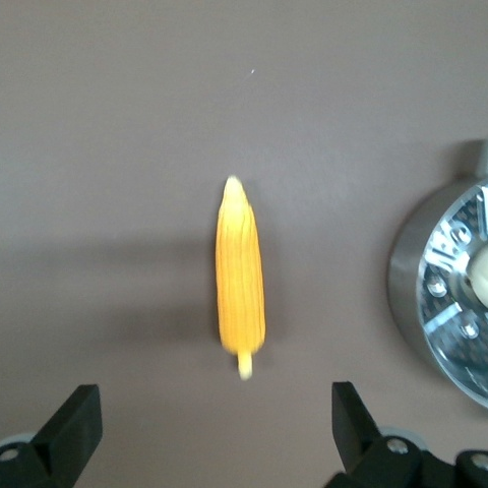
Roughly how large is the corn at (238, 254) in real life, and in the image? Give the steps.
Physical span ≈ 21.4 cm
Opposite edges: (234, 177), (245, 379)
Apparent span = √((245 - 234)² + (379 - 177)²) = 202 px
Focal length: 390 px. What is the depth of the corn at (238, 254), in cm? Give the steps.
Depth = focal length × physical span / apparent span = 390 × 21.4 / 202 = 41.3 cm
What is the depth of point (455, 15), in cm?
40.3
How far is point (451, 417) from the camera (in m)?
0.444
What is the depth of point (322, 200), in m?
0.423
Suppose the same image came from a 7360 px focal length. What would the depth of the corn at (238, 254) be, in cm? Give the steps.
Depth = focal length × physical span / apparent span = 7360 × 21.4 / 202 = 779.7 cm
